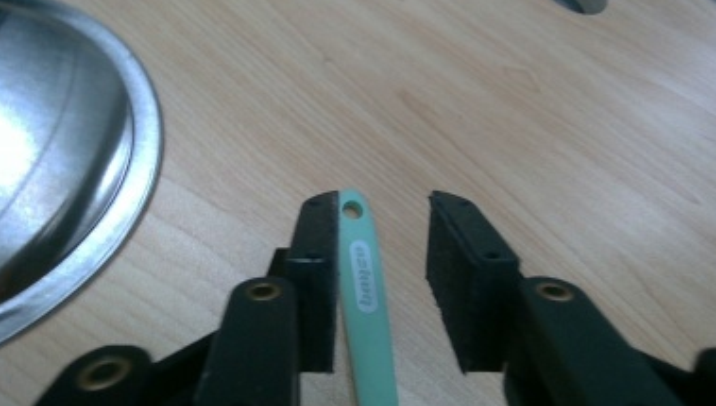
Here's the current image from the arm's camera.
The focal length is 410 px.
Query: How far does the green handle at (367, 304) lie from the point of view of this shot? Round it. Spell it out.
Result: fourteen centimetres
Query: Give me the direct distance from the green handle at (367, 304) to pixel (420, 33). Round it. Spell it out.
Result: fourteen centimetres
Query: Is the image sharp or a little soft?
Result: A little soft and grainy
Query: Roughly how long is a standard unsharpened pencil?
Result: About 19 centimetres
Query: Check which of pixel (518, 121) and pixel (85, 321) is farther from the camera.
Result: pixel (518, 121)
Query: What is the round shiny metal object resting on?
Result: The metal object is resting on a light wood-grain surface.
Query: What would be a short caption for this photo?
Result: Robot gripper reaching for a utensil handle
